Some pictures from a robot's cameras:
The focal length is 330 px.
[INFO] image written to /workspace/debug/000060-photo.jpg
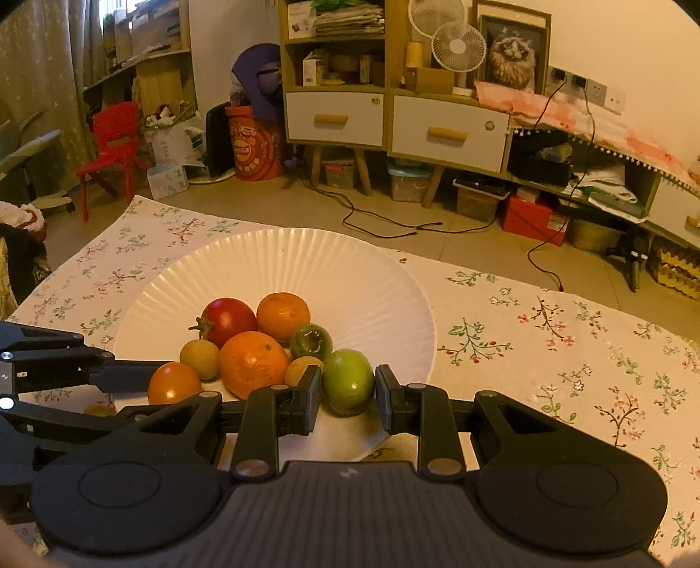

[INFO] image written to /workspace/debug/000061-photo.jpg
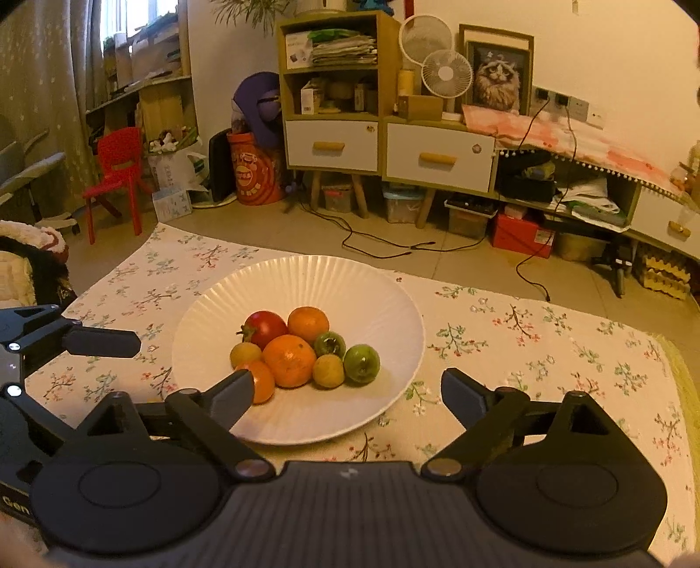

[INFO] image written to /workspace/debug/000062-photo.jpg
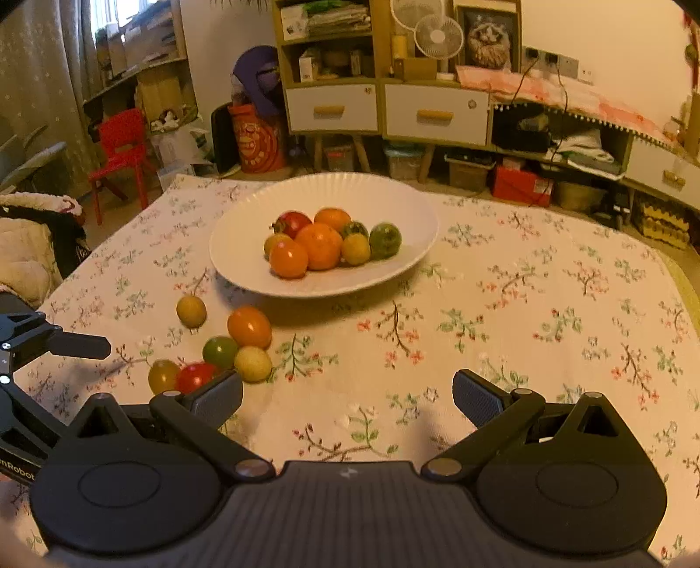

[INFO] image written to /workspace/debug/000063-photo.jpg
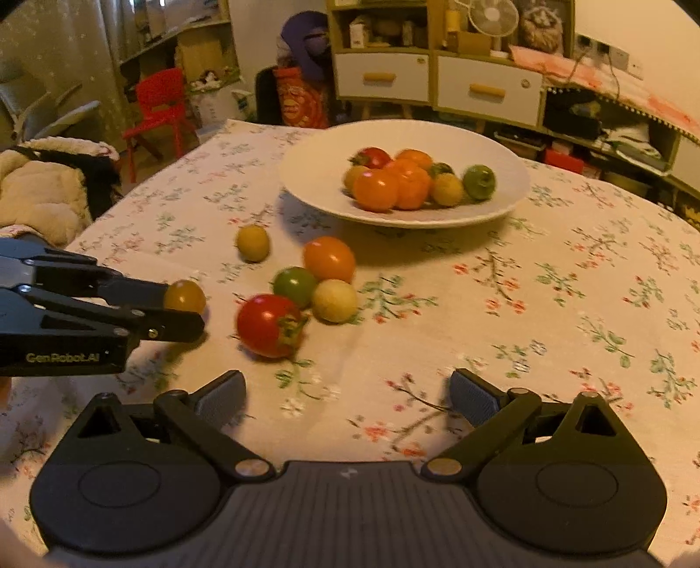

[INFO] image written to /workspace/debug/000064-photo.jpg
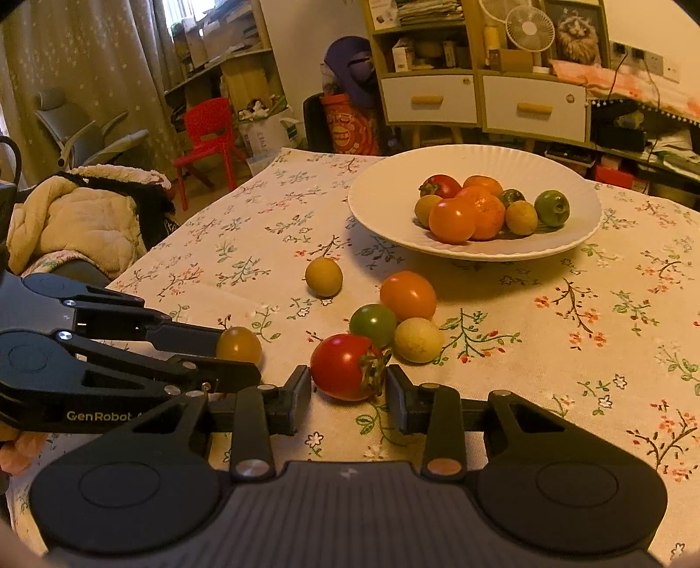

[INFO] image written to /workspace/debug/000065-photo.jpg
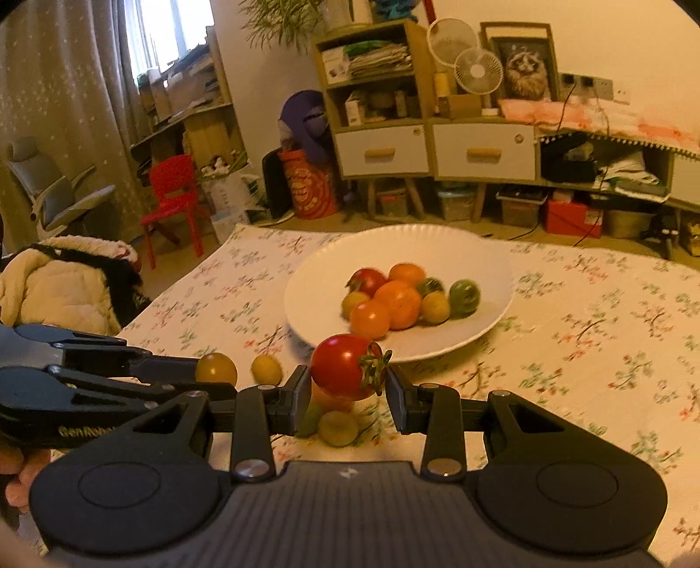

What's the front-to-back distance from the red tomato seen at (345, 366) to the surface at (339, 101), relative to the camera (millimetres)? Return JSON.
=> {"value_mm": 1009}
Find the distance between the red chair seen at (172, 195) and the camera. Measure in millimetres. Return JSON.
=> {"value_mm": 1559}
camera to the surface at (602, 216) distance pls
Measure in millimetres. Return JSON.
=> {"value_mm": 885}
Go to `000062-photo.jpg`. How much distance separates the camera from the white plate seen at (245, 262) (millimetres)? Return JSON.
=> {"value_mm": 273}
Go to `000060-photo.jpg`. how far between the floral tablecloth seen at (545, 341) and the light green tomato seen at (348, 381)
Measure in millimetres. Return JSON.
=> {"value_mm": 181}
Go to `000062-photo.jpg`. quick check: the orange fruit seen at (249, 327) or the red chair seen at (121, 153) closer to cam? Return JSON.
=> {"value": "orange fruit"}
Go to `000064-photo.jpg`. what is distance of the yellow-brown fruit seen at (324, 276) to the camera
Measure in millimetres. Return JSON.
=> {"value_mm": 227}
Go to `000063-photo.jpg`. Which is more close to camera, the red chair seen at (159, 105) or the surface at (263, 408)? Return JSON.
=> {"value": "surface at (263, 408)"}
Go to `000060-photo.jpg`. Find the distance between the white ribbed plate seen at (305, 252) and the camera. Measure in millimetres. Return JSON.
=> {"value_mm": 264}
